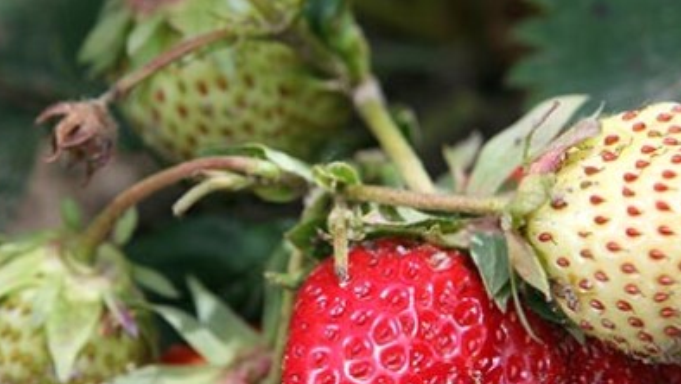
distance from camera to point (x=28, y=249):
262 millimeters.
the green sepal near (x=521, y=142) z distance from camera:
251 millimeters.
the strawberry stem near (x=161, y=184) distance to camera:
251 millimeters.
